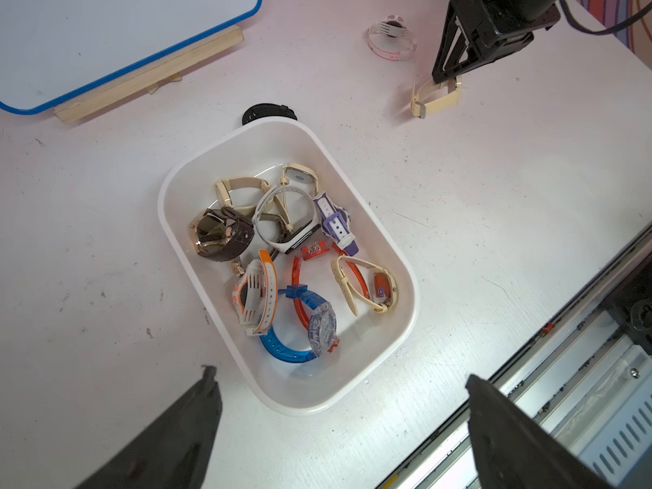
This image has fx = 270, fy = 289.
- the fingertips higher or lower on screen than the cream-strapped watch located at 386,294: Lower.
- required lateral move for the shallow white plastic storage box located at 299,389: Left.
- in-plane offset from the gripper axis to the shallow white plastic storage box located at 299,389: 0.037 metres to the left, then 0.136 metres down.
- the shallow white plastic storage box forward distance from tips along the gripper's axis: 0.101 metres.
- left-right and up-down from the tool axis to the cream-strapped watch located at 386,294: 0.048 metres to the right, then 0.086 metres down.
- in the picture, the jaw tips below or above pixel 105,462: Above.
